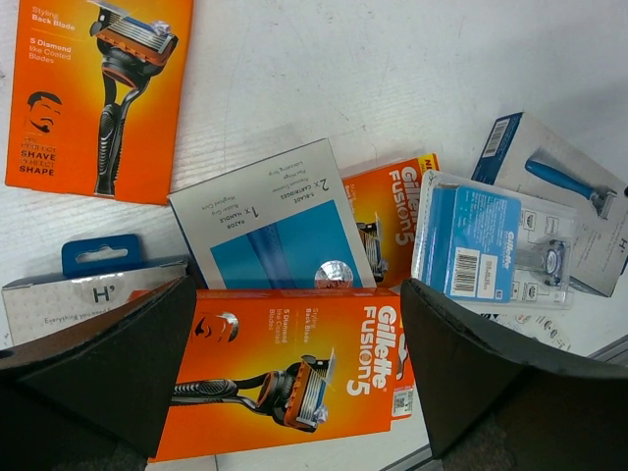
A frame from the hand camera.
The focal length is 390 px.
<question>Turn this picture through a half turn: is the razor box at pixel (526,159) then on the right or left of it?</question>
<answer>left</answer>
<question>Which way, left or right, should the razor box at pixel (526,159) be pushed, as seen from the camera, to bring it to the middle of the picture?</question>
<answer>left</answer>
